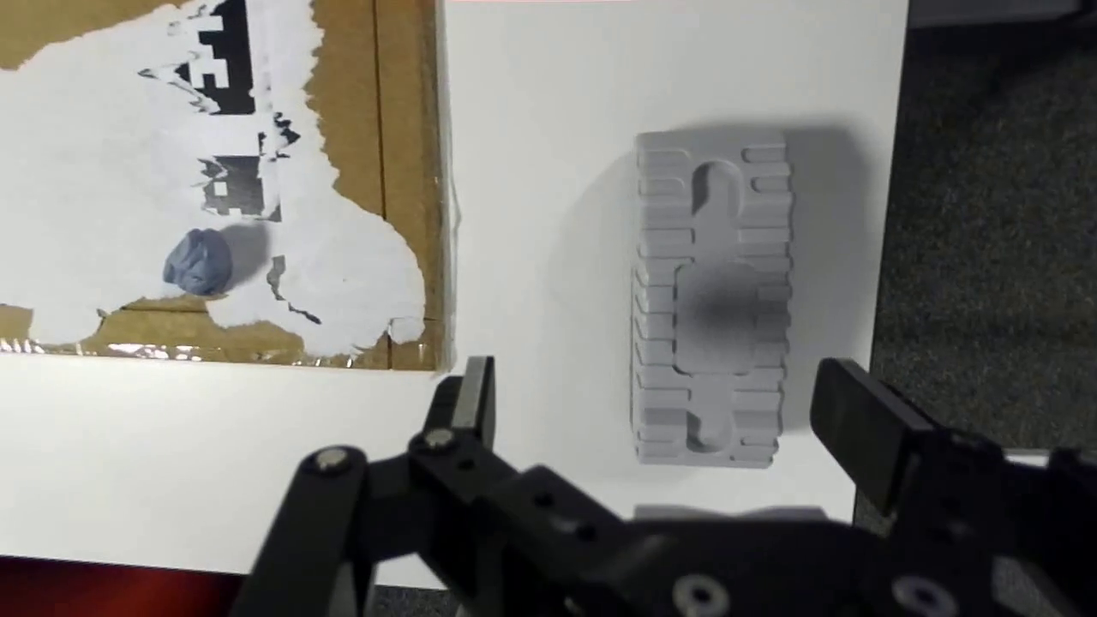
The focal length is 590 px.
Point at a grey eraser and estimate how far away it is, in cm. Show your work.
Pixel: (200, 258)
Endpoints: (187, 292), (216, 230)
Span in the image = √((216 - 187)² + (292 - 230)²) = 68 px
Actual span ≈ 3.2 cm
Depth = focal length · actual span / span in the image = 590 · 3.2 / 68 = 27.8 cm
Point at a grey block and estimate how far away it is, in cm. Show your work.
Pixel: (714, 194)
Endpoints: (706, 466), (716, 130)
Span in the image = √((716 - 706)² + (466 - 130)²) = 336 px
Actual span ≈ 12.9 cm
Depth = focal length · actual span / span in the image = 590 · 12.9 / 336 = 22.7 cm
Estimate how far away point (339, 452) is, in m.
0.107
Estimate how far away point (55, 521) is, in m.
0.330
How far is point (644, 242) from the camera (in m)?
0.213
